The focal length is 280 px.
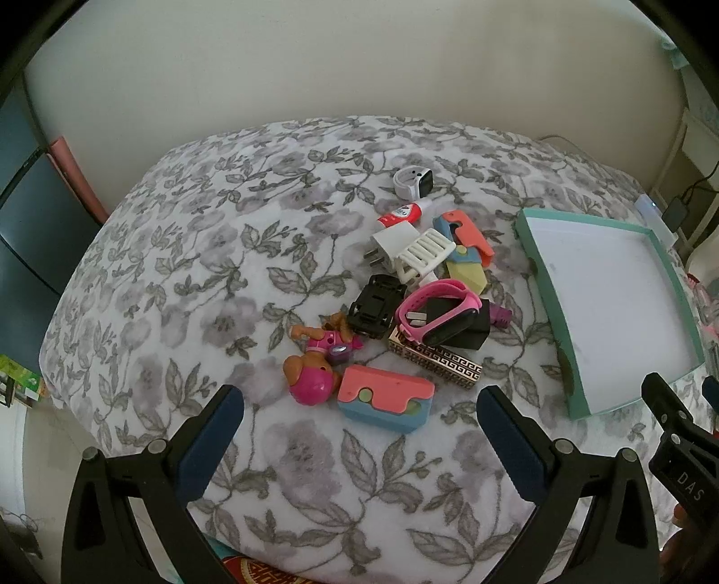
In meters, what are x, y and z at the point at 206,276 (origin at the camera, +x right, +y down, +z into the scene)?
(-0.185, -0.039, 0.300)

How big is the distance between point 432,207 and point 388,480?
0.294m

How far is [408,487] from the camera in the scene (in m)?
0.176

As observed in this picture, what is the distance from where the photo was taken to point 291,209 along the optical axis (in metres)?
0.339

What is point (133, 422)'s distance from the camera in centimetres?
21.5

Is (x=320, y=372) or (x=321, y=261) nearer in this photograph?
(x=320, y=372)

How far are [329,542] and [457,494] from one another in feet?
0.351

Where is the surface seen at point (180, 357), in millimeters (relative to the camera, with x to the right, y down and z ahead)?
(-191, 53, 251)

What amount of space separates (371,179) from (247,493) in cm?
39.1

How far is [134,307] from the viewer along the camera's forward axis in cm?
29.6

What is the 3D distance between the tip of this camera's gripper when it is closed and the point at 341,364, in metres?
0.095

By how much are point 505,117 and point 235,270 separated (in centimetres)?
58.1

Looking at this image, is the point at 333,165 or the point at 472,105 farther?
the point at 472,105

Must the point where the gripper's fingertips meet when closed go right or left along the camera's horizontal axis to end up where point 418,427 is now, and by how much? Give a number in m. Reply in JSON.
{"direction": "right", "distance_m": 0.044}

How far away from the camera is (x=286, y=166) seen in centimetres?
40.0

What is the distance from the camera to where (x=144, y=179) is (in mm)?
520

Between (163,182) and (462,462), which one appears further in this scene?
(163,182)

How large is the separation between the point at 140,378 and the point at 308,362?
225mm

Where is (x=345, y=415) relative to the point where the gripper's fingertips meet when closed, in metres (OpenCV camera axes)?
(-0.009, 0.048, 0.073)

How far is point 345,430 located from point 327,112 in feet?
2.011

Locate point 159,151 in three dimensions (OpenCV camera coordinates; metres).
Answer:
(-0.648, -0.514, 0.618)

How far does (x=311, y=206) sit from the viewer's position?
1.106ft

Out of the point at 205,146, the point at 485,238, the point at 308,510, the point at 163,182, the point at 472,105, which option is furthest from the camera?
the point at 205,146

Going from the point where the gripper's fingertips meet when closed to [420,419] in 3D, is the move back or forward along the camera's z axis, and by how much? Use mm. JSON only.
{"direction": "forward", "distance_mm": 56}

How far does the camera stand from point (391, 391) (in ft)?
0.647

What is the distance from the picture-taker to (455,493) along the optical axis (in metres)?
0.168

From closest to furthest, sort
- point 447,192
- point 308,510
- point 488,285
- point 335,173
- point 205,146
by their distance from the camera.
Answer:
point 308,510 < point 488,285 < point 447,192 < point 335,173 < point 205,146
